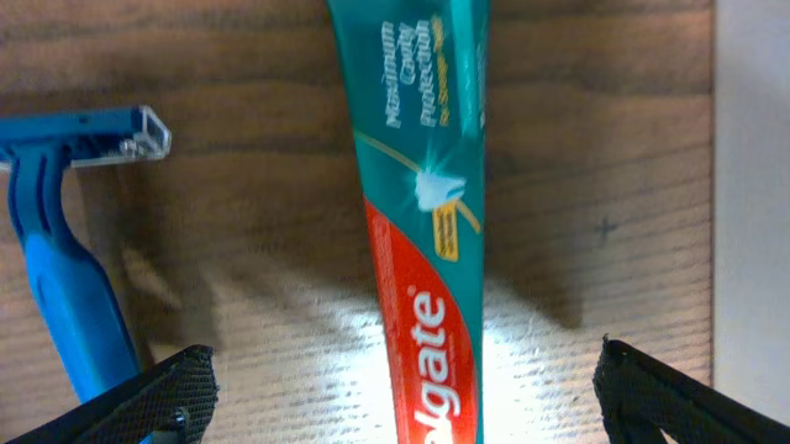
How far am I from the blue razor, measured at the fingertips?
8.5 cm
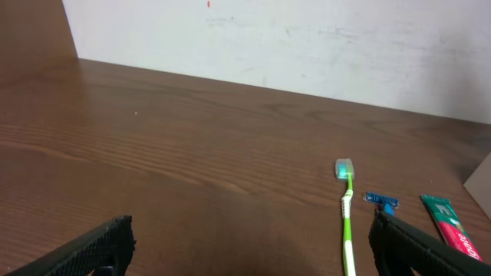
How far am I from the toothpaste tube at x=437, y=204, measured at the fingertips?
33.8 cm
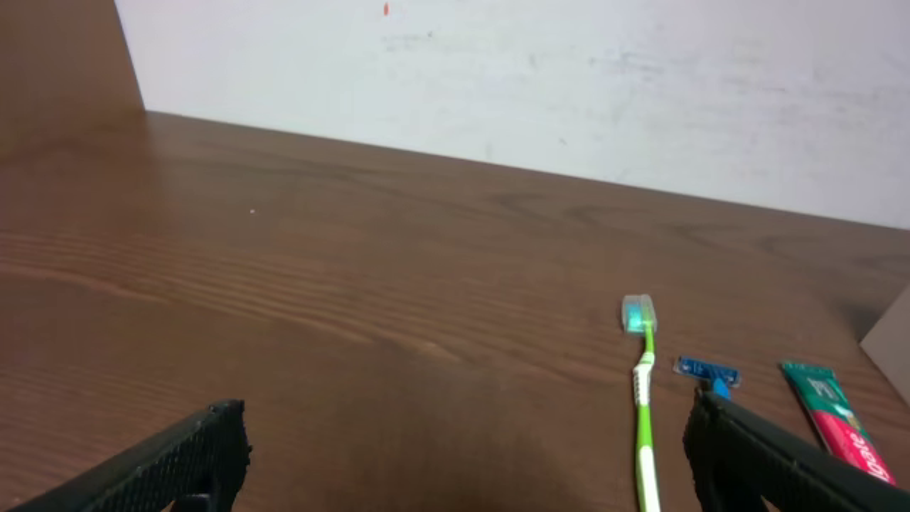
How far am I from the toothpaste tube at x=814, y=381, measured at the fingertips?
33.6 cm
